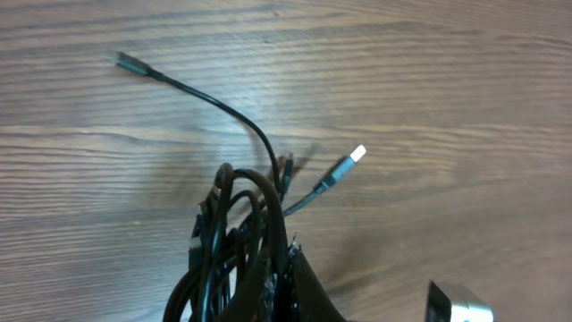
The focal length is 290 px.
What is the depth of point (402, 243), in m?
0.344
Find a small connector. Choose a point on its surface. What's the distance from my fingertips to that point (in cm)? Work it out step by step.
Where the fingertips would meet: at (283, 264), depth: about 9.5 cm
Small connector: at (346, 162), depth: about 31.5 cm
Ahead = object depth - fingertip depth = 31.5 - 9.5 = 22.0 cm
Right of the fingertips: about 6.5 cm
Down from the fingertips: about -3.3 cm
Total distance = sqrt(ahead^2 + right^2 + down^2) = sqrt(22.0^2 + 6.5^2 + (-3.3)^2) = 23.2 cm
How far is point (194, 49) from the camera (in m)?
0.263
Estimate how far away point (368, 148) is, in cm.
32.3
